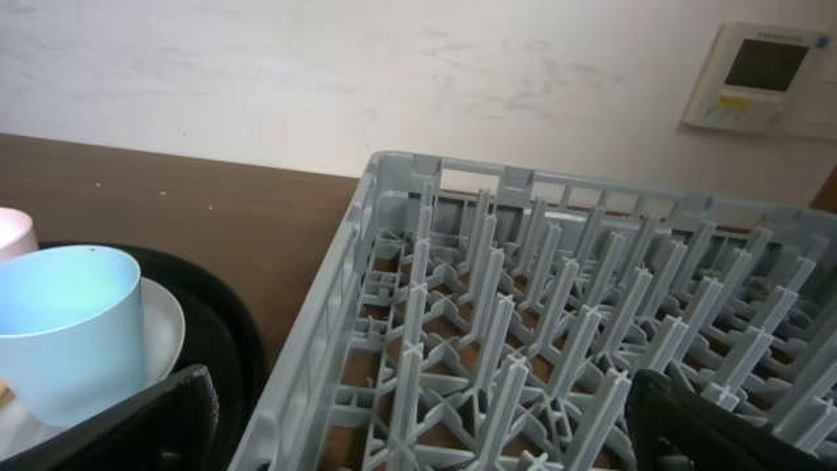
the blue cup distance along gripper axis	14.4 cm
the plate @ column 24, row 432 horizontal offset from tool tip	Left 22.2 cm
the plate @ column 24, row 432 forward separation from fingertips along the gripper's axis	9.8 cm
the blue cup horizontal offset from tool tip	Left 21.0 cm
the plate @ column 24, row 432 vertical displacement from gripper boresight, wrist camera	Down 13.0 cm
